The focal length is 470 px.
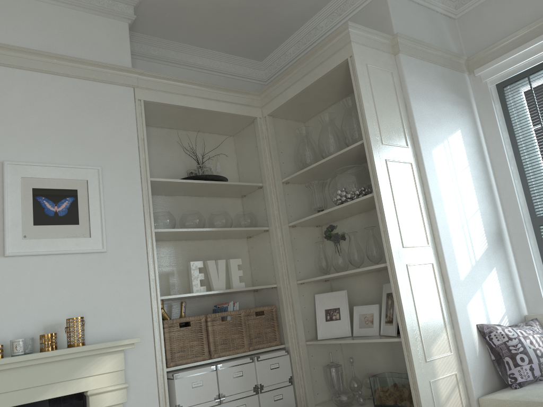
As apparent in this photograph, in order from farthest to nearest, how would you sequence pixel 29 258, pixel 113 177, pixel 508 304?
pixel 508 304 > pixel 113 177 > pixel 29 258

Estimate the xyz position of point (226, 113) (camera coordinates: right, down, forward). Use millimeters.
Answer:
(-325, -643, 3367)

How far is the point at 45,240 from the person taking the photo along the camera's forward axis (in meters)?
2.44

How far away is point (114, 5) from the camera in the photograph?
3017 mm

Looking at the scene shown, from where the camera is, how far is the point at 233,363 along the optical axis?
9.39 ft

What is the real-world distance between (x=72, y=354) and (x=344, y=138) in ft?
6.47

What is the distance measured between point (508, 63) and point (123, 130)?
2615mm

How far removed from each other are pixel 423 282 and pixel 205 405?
142cm

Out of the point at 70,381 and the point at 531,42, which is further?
the point at 531,42

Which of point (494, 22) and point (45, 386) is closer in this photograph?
point (45, 386)

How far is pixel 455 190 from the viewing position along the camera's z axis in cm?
297

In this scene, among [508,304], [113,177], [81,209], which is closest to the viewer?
[81,209]

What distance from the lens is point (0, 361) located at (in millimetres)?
2012

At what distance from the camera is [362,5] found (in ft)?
10.7

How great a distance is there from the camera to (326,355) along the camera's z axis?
129 inches

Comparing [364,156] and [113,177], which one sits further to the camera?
[364,156]

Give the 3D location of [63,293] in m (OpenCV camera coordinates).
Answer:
(-1.08, 0.47, 2.43)

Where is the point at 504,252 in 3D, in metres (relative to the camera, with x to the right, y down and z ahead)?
(1.55, 0.33, 3.12)

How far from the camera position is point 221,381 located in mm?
2790

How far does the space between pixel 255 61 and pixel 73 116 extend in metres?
1.86

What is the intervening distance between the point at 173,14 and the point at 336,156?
1.56 meters

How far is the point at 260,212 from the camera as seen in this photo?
3.49 metres

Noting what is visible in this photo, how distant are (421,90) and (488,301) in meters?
1.39
